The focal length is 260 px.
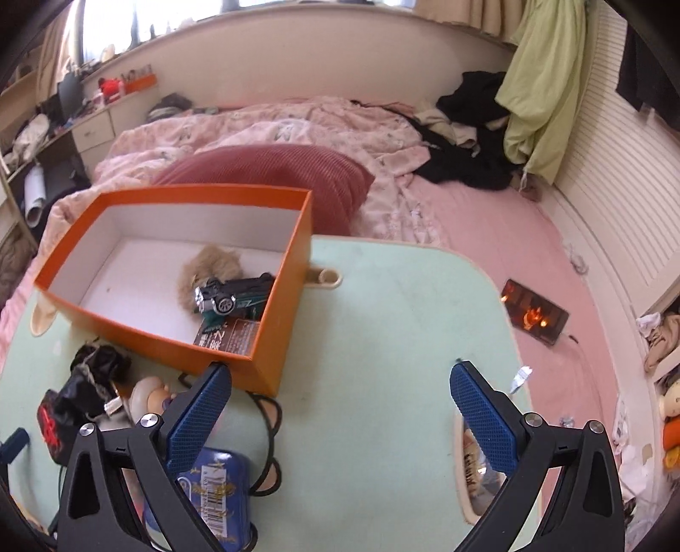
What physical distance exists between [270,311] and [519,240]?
69.0 cm

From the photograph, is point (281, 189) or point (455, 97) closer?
point (281, 189)

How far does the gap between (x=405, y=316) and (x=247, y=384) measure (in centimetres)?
12.5

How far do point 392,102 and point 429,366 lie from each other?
4.194 feet

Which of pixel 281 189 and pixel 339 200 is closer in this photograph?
pixel 281 189

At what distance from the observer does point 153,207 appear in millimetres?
192

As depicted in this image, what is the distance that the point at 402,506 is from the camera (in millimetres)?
113

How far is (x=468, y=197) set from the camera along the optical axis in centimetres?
66.4

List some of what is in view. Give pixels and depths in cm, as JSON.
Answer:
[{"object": "blue tin", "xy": [212, 488], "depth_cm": 9.5}, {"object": "box", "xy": [271, 339], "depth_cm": 12.9}, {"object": "dark packet", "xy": [231, 335], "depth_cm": 14.5}, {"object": "small figurine", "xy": [146, 396], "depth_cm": 11.0}, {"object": "phone", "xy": [536, 312], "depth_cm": 38.1}, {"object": "tan fur ball", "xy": [212, 263], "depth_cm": 17.6}]

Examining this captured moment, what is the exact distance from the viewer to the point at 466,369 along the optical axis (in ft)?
0.315

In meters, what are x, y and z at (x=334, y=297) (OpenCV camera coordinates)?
(-0.004, 0.007, 0.206)

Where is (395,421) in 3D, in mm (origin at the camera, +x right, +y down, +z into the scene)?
(35, 85, 149)

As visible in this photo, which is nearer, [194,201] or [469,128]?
[194,201]

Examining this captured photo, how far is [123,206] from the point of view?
0.195 meters

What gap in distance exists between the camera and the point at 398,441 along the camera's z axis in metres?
0.140

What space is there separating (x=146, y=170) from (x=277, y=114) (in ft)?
1.738

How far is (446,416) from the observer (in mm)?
150

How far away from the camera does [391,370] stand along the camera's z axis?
0.560ft
